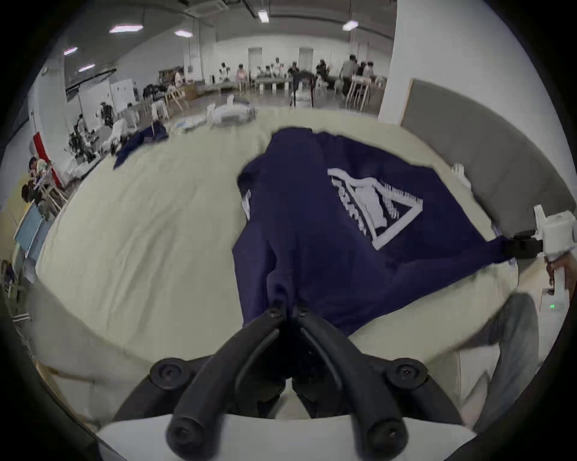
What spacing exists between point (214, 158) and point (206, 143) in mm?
135

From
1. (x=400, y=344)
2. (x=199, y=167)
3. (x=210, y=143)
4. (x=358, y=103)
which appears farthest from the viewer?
(x=358, y=103)

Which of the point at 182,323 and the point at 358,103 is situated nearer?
the point at 182,323

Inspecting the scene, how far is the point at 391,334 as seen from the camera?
0.162 meters

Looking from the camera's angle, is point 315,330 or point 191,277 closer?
point 315,330

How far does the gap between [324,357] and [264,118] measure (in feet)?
2.650

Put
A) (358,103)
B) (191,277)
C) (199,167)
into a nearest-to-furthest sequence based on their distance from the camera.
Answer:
1. (191,277)
2. (199,167)
3. (358,103)

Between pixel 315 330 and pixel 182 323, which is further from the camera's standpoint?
pixel 182 323

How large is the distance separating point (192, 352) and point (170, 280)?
10.6cm

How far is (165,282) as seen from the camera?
0.200 m

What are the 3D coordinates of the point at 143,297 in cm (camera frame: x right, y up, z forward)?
(-21.5, -9.9, 18.1)

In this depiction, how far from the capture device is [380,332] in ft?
0.542

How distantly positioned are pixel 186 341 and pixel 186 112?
189.71 inches

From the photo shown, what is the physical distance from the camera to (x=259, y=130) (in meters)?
0.526

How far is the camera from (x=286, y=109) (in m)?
0.779

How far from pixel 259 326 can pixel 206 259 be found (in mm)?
182

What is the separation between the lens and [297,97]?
2345mm

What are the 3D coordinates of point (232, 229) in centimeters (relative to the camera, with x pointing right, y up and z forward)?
(-8.9, 0.3, 26.2)

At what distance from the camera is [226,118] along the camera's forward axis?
1.883 ft

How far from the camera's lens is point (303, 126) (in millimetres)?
568

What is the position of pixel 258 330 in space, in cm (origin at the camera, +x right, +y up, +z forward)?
(-1.5, -5.0, 7.7)

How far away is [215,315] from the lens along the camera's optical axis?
0.593 ft

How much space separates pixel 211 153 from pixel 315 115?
1.845ft
